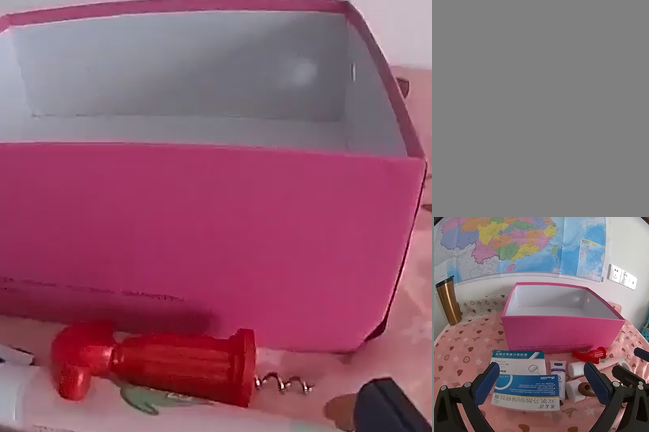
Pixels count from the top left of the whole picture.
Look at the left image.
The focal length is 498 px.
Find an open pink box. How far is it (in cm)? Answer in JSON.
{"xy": [131, 220], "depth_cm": 18.6}
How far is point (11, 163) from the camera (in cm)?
18.3
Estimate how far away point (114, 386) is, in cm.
18.7
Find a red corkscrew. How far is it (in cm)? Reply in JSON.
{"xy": [155, 361], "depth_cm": 19.1}
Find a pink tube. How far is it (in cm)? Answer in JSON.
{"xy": [164, 422], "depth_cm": 16.4}
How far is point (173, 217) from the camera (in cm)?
18.0
